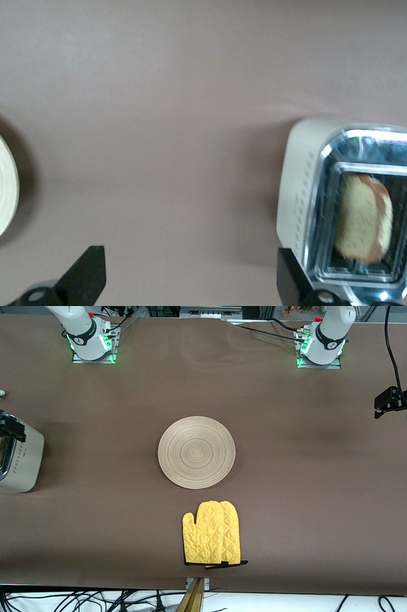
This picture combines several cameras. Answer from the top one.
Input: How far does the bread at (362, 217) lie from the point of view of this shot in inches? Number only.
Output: 13.8
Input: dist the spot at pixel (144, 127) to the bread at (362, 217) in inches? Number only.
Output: 14.9
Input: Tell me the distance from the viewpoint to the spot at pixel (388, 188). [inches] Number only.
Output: 15.9
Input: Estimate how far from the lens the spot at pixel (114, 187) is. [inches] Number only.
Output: 22.1
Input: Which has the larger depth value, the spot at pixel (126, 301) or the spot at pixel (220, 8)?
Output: spot at pixel (126, 301)
